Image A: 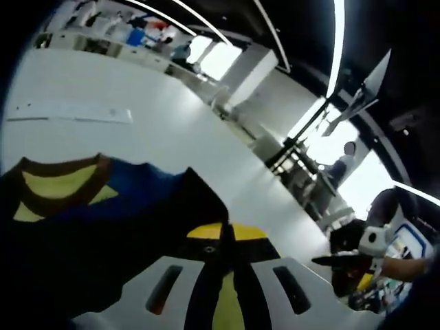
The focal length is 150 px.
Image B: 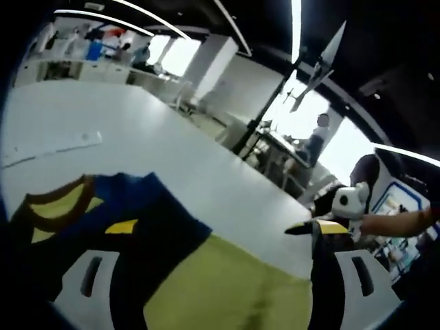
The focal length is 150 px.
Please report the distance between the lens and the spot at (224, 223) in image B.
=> approx. 0.24 m
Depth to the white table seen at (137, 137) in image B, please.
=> approx. 0.31 m
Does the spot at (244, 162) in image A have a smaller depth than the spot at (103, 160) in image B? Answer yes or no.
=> no
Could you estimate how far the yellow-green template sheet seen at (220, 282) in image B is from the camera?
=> approx. 0.14 m
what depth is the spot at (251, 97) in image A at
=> approx. 4.27 m
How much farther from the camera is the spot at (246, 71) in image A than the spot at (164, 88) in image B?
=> 1.35 m
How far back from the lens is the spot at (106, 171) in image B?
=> approx. 0.18 m
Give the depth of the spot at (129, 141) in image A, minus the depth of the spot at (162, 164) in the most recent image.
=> -0.11 m
